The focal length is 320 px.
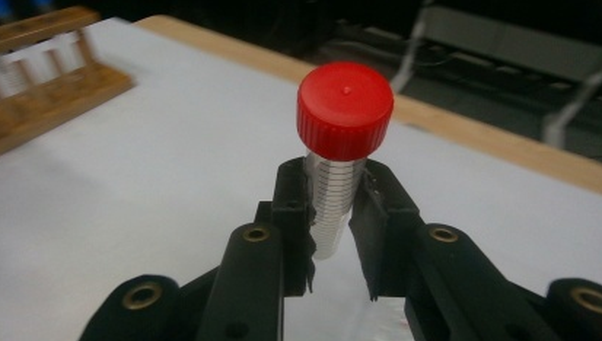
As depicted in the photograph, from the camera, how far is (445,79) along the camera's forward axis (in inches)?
69.00

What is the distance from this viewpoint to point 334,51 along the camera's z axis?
6.165ft

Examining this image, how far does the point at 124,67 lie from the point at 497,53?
158.4 centimetres

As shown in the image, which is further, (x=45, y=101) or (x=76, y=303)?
(x=45, y=101)

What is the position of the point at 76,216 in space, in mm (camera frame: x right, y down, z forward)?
(-196, 40, 274)

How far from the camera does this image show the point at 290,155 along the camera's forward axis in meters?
0.35

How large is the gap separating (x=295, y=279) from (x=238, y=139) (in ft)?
0.97

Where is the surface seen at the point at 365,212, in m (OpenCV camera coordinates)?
(0.017, 0.011, 0.085)

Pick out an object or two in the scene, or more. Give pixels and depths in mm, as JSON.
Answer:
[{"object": "red-capped tube", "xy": [340, 159], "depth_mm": 64}]

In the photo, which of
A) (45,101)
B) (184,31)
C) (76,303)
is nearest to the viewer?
(76,303)

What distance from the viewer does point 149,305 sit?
0.175ft

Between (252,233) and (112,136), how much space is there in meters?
0.34

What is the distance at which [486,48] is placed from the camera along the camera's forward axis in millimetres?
1463

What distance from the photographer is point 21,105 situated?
13.62 inches

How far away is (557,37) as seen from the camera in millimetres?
1305

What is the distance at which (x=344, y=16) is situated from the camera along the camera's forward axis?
2116 millimetres

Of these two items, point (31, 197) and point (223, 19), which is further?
point (223, 19)

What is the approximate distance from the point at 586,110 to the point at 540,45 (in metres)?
0.61
